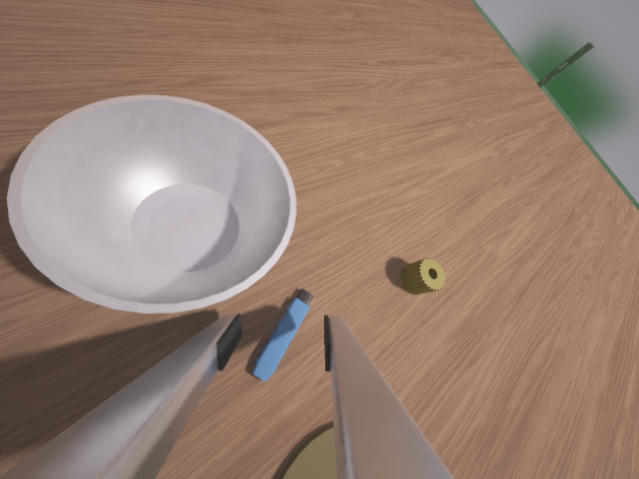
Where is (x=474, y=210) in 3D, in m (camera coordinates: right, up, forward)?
(0.153, 0.028, 0.238)

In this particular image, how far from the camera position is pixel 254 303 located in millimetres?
130

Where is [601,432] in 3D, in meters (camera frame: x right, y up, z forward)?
(0.228, -0.156, 0.197)

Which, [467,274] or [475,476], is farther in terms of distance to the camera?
[467,274]

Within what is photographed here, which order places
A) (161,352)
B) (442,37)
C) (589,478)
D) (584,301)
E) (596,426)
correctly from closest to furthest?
(161,352)
(589,478)
(596,426)
(584,301)
(442,37)

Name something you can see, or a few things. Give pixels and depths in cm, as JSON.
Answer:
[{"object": "plug", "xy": [281, 336], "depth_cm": 12.4}, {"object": "bowl", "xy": [151, 204], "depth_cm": 12.4}, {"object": "gear", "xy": [420, 277], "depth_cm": 15.8}]

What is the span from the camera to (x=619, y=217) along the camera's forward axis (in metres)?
0.377

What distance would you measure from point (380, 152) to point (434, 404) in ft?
0.625

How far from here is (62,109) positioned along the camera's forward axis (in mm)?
127

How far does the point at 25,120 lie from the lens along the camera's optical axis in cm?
11.9

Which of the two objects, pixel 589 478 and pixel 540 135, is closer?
pixel 589 478

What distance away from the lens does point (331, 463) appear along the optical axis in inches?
4.52

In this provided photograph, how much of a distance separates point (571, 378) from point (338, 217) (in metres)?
0.242

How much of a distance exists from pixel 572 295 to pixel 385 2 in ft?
1.394

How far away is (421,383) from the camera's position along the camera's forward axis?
0.497ft

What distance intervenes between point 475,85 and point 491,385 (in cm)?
38.1

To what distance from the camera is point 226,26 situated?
196 millimetres

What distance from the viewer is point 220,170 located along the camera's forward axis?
0.136 meters
